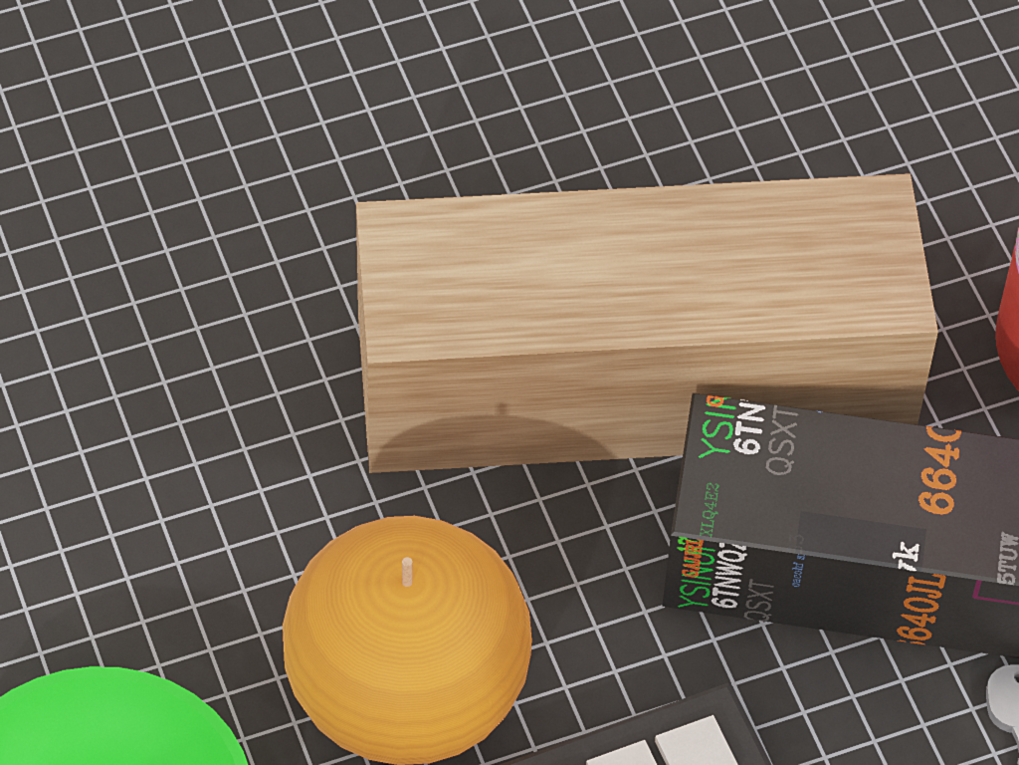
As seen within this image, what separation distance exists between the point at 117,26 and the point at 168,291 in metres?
0.096

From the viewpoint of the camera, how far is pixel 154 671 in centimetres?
95.1

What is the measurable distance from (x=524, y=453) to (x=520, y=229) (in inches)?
2.46

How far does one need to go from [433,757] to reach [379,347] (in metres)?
0.108

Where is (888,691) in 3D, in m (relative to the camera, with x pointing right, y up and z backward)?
(0.099, -0.081, -0.953)

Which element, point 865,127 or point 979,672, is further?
point 865,127

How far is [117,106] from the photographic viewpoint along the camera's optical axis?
1051 mm

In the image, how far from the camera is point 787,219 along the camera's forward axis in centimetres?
96.9

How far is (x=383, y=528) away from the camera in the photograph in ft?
3.001

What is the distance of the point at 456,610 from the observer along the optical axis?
0.899m

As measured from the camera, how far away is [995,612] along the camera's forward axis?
0.941m

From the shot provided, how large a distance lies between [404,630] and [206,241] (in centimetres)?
17.5

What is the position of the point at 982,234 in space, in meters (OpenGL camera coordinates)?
(0.134, 0.042, -1.034)

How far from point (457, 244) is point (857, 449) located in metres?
0.118

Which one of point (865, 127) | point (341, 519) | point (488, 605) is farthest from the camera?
point (865, 127)

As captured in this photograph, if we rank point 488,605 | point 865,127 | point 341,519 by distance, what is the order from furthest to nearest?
point 865,127
point 341,519
point 488,605

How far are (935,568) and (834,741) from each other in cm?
5.4

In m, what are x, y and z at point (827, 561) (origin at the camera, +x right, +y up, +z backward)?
(0.081, -0.046, -0.932)

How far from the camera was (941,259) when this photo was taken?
1029mm

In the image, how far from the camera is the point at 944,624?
95.0 cm

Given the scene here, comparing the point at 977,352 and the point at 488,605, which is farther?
the point at 977,352

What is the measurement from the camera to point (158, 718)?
93.0 centimetres
